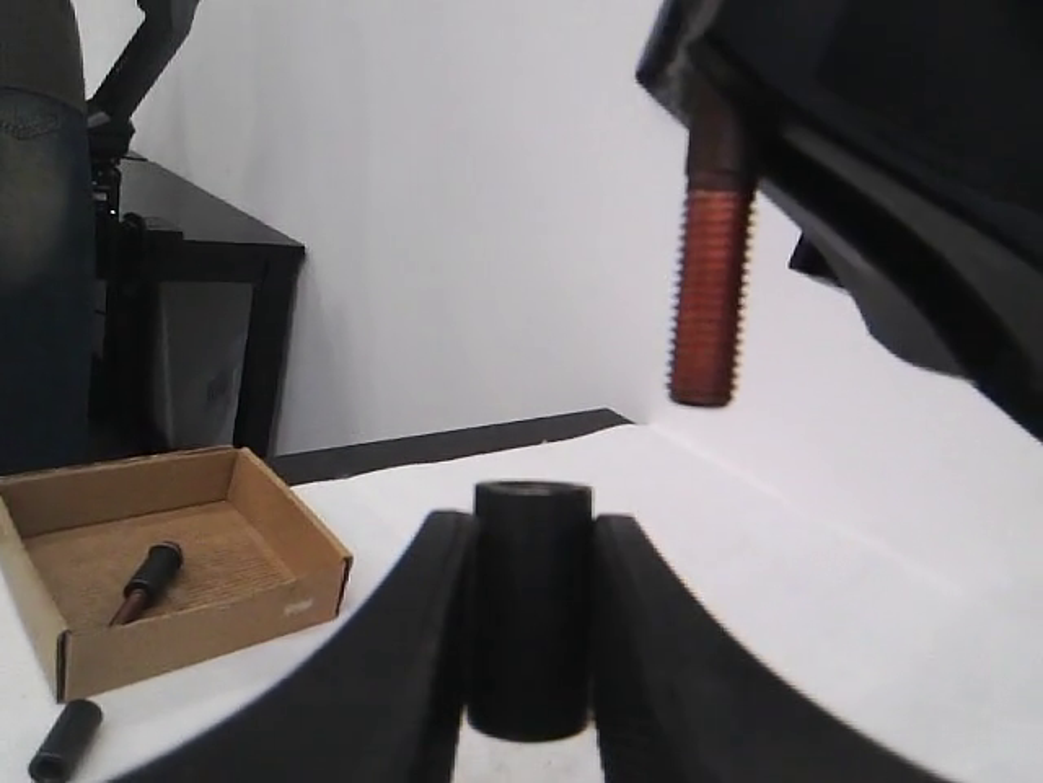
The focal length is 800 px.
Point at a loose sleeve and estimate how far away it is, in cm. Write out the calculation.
Pixel: (62, 736)
Edge pixels: (48, 733), (84, 753)
Apparent size = √((84 - 48)² + (753 - 733)²) = 41 px
Real size ≈ 1.7 cm
Depth = focal length × real size / apparent size = 800 × 1.7 / 41 = 33.2 cm
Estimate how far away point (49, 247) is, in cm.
96.3
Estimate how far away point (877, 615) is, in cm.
60.6
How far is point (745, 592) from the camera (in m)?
0.599
